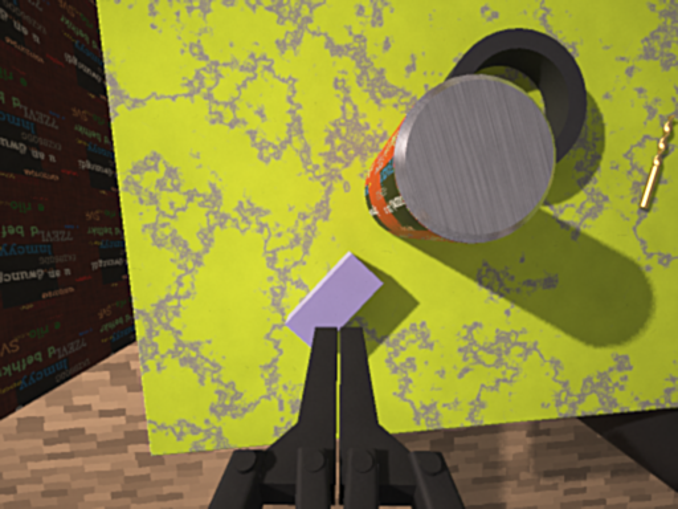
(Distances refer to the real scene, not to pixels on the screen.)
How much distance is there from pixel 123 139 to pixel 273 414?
9.53 inches

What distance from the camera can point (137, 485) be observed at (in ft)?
3.15

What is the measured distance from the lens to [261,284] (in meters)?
0.24

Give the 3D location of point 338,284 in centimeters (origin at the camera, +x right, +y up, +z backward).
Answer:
(0.0, -2.1, -22.2)

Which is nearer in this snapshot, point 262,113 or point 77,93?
point 262,113

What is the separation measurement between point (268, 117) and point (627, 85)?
0.28 meters

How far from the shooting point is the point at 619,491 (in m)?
1.04

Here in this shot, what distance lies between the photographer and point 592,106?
0.25 metres

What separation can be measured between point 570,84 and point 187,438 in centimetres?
39.5

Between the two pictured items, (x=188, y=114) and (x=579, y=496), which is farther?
(x=579, y=496)

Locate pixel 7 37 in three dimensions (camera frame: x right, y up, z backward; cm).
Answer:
(-40.3, 26.3, -37.6)

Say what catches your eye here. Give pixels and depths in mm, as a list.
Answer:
- block [334,298]: 223 mm
- can [464,163]: 134 mm

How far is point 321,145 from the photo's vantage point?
238 mm

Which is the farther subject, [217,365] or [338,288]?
[217,365]

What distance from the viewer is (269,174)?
0.24 meters

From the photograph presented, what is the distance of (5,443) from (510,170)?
4.816 ft

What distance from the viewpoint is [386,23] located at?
23.4cm

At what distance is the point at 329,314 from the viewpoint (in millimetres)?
224
